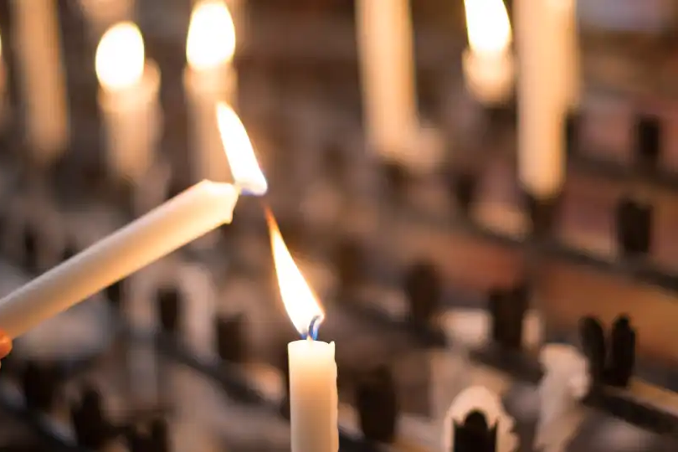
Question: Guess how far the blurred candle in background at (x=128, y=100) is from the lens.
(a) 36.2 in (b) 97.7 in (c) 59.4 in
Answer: a

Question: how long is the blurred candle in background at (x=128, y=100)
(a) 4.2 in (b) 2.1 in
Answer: a

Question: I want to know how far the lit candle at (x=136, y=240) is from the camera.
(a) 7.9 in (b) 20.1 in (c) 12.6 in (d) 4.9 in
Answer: b

